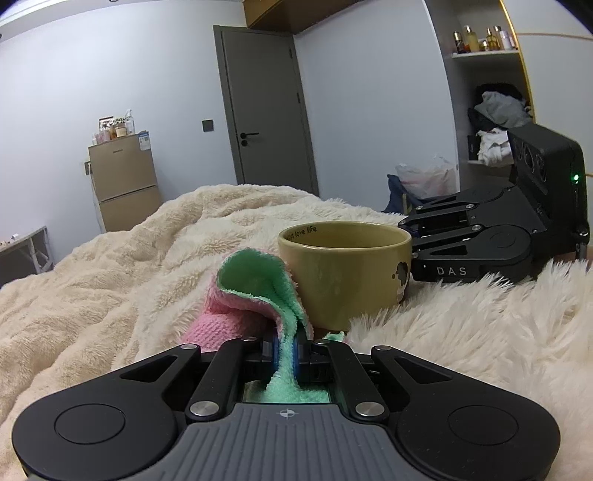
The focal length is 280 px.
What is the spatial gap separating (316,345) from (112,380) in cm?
7.5

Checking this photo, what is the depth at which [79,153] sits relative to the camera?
1.445 m

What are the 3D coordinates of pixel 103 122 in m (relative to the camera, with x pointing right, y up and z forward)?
(-1.292, 1.003, 1.470)

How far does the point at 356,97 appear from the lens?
5.800 ft

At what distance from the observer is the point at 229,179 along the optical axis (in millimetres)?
2118

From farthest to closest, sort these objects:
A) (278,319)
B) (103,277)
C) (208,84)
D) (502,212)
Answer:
(208,84), (103,277), (502,212), (278,319)

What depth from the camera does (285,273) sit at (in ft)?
0.464

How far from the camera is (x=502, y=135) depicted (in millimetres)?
874

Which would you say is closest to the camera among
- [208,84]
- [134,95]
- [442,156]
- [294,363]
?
[294,363]

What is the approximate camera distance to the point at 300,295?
0.157 metres

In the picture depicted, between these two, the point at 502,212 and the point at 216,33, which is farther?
the point at 216,33

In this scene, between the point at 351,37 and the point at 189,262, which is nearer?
the point at 189,262

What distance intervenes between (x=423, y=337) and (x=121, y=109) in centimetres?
220.8

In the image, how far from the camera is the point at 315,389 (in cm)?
9.6

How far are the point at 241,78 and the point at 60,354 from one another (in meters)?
2.284

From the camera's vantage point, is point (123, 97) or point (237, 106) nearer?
point (123, 97)

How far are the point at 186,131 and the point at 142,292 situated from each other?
170.7cm

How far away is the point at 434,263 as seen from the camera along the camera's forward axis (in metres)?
0.161

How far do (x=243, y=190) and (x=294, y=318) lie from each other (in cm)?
73.6

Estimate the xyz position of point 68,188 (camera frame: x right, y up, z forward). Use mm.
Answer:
(-1530, 531, 1462)

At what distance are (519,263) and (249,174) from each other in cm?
222.4

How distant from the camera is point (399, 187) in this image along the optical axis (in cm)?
147.5

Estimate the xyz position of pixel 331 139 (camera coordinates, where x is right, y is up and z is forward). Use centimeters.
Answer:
(38.3, 104.2, 215.7)
